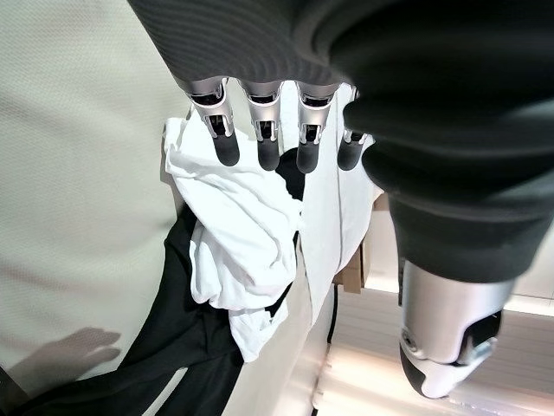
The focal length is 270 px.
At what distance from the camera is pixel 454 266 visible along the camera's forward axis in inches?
2.40

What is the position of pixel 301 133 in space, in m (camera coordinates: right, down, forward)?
(0.011, -0.055, 0.166)

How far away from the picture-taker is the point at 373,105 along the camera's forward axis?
0.056m

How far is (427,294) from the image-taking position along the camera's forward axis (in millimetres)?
69

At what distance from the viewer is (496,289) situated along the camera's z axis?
0.202 ft

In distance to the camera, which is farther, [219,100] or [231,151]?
[231,151]

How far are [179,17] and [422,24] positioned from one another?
2.16 inches

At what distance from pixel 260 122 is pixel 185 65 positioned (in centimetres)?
7.8

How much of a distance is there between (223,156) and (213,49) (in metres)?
0.105

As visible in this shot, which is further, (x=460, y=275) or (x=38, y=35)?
(x=38, y=35)

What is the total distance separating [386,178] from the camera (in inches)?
2.49

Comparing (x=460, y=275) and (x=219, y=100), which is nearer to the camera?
(x=460, y=275)

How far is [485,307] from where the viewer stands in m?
0.064

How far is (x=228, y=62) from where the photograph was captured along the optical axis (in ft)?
0.253

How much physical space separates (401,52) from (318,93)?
0.084m

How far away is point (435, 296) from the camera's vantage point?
6.8cm

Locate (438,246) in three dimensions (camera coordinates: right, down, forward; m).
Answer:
(0.035, 0.005, 0.061)

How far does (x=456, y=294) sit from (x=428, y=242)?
0.015 m

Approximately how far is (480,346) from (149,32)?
123 mm

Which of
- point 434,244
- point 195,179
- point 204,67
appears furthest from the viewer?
point 195,179

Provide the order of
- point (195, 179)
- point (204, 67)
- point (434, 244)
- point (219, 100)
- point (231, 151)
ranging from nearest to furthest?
1. point (434, 244)
2. point (204, 67)
3. point (219, 100)
4. point (231, 151)
5. point (195, 179)

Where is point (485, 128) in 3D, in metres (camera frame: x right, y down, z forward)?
(0.032, -0.015, 0.043)

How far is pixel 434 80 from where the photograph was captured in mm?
46
